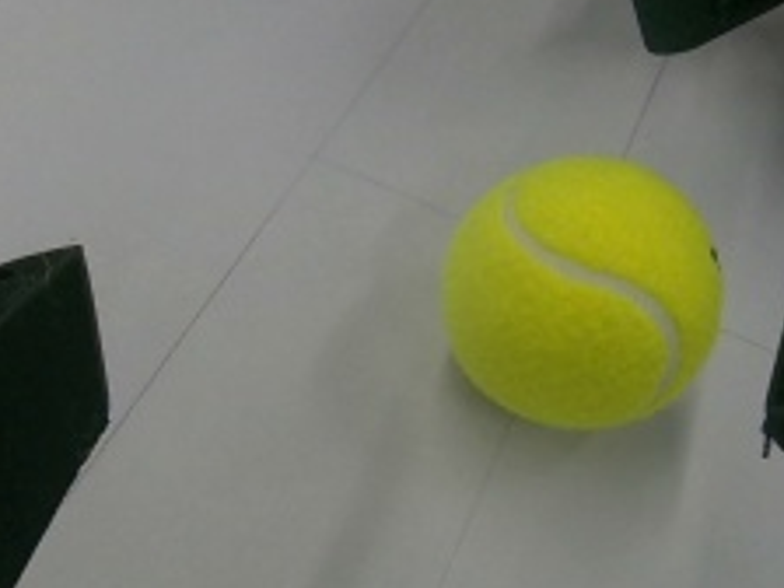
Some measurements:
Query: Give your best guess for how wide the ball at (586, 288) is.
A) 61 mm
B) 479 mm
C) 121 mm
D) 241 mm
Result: A
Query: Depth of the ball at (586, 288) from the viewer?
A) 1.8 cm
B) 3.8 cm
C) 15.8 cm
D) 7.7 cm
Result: C
